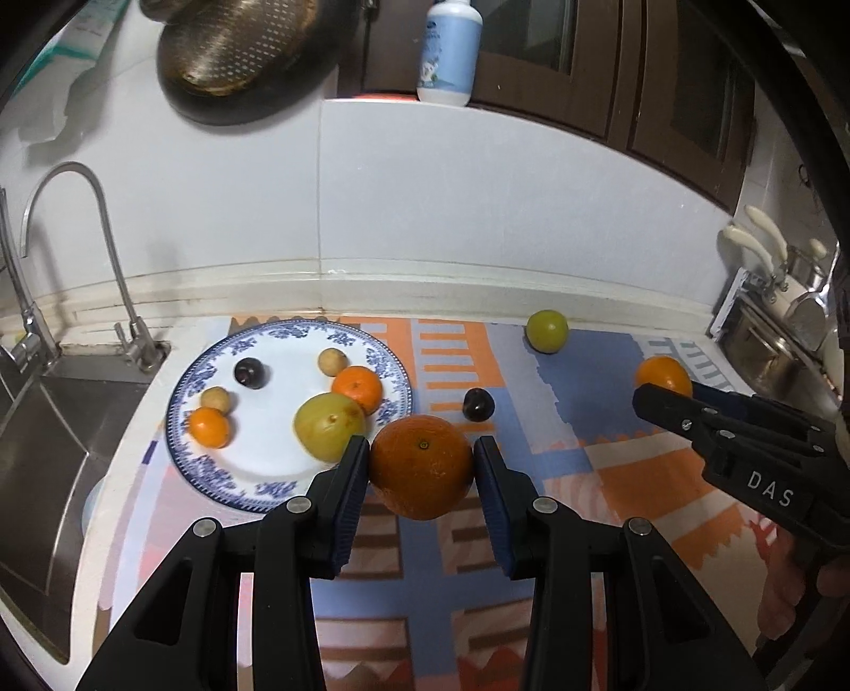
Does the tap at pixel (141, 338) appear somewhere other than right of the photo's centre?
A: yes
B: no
A: yes

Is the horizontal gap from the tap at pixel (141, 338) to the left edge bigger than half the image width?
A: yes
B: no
B: no

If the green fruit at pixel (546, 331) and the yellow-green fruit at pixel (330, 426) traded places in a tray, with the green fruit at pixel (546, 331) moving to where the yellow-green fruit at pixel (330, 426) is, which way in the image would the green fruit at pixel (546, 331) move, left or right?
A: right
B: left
B: left

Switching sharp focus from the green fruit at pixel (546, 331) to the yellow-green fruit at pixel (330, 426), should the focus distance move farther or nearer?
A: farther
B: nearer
B: nearer

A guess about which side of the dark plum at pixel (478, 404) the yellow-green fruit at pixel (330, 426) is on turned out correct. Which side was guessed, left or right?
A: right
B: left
B: left

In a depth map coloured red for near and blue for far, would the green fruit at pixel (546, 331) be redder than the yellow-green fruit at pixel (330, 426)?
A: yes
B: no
B: no

